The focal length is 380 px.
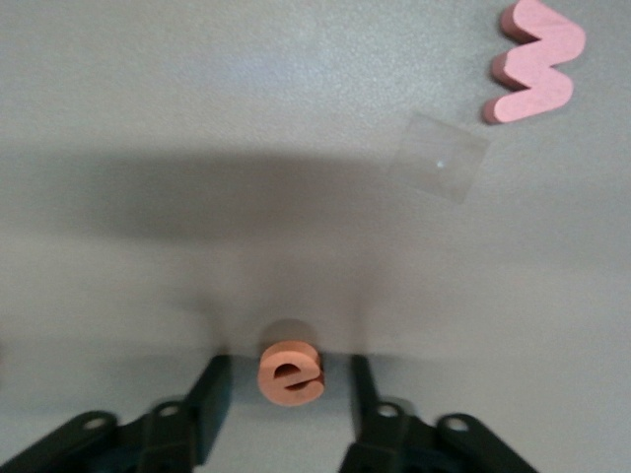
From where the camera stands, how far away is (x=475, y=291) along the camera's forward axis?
0.148 metres

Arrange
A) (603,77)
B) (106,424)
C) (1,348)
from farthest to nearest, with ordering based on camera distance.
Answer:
1. (1,348)
2. (603,77)
3. (106,424)

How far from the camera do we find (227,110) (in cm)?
12.8

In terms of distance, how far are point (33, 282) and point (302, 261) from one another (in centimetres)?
10.2

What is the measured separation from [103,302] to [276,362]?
0.070m

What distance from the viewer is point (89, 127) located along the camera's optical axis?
0.420 feet

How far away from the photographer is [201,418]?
0.120m

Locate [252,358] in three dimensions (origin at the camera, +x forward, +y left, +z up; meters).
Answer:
(0.154, 0.026, -0.049)

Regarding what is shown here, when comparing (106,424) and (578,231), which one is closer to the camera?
(106,424)

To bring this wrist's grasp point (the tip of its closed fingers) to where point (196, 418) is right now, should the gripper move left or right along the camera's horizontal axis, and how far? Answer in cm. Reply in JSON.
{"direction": "left", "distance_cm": 2.8}

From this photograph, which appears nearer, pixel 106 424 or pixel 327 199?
pixel 106 424

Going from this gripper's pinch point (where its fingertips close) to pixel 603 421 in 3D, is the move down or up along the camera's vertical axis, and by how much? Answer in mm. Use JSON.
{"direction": "down", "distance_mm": 21}

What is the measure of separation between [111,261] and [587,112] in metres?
0.178

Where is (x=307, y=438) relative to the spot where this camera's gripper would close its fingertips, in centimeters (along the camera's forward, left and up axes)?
(0.1, -0.6, -2.7)

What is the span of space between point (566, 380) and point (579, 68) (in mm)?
124

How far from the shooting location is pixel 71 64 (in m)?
0.123

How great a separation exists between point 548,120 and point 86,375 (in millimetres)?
201

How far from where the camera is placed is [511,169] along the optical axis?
0.136m

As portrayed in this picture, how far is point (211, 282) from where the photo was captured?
0.474ft

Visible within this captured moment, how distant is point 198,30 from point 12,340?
13.8 cm

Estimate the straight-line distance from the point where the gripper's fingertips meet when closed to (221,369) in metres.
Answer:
0.033

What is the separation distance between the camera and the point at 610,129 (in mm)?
133

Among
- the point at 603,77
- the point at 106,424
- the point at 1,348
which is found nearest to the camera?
the point at 106,424

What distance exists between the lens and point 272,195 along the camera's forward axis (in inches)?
5.35

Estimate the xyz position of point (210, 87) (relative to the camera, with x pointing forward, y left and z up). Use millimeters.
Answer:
(126, 36, 50)

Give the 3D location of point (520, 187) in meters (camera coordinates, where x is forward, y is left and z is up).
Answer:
(0.137, -0.073, 0.018)
